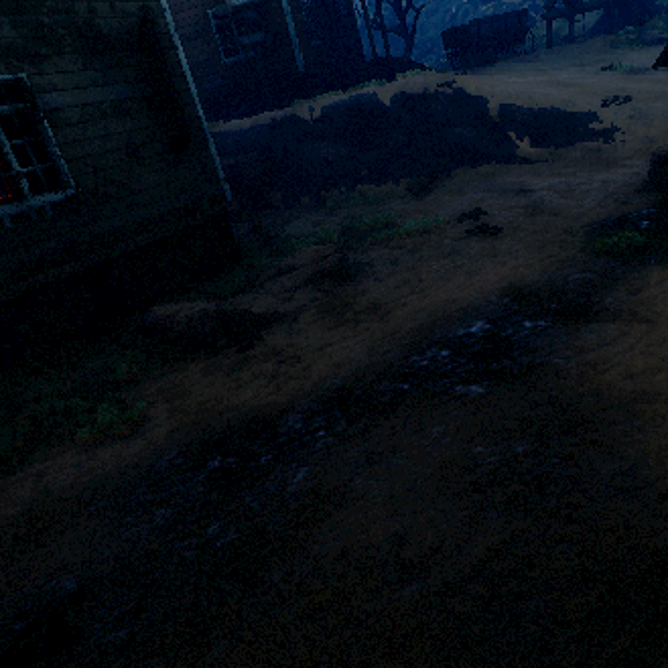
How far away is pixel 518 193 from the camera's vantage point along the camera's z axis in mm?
12658

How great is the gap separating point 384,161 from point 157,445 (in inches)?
510

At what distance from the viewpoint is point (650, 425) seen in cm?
387

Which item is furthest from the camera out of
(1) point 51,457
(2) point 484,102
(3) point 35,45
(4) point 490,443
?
(2) point 484,102

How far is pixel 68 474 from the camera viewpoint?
222 inches

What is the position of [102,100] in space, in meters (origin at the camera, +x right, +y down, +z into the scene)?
(-3.33, -3.33, 10.96)

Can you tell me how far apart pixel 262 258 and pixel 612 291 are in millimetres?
7349

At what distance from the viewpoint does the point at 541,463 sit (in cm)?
381

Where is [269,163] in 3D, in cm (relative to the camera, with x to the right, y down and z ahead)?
(-162, -445, 1909)

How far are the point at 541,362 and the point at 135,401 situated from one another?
4.15 metres

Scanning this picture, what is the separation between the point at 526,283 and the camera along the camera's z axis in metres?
7.27

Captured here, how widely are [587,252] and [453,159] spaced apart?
355 inches

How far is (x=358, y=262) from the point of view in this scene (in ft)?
34.2

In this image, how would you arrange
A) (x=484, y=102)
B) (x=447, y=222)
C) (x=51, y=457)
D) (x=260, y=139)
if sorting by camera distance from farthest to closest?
(x=260, y=139), (x=484, y=102), (x=447, y=222), (x=51, y=457)

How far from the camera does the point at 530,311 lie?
6429 mm

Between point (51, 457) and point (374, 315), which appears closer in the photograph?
point (51, 457)

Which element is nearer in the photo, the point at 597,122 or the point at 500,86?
the point at 597,122

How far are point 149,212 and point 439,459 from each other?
28.2ft

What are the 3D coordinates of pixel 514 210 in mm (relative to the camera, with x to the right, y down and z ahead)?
(3125, -2062, 11295)

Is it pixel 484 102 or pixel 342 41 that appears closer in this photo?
pixel 484 102

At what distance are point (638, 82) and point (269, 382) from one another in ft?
51.7

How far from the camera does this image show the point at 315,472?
4490mm

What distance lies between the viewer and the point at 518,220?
410 inches
